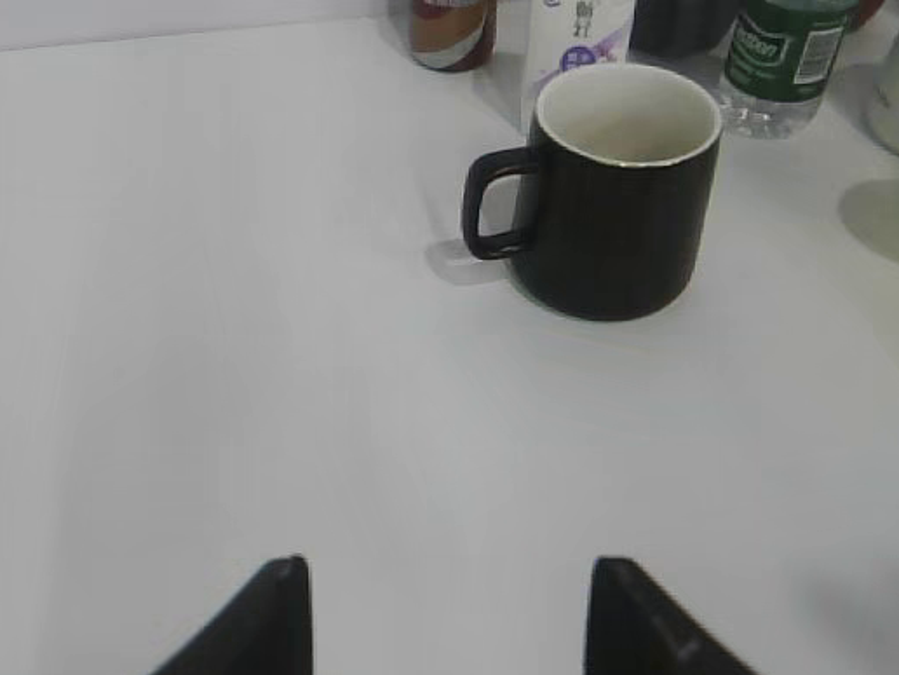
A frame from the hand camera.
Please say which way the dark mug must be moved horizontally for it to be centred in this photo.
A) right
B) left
B
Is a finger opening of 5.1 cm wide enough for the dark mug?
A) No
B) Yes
A
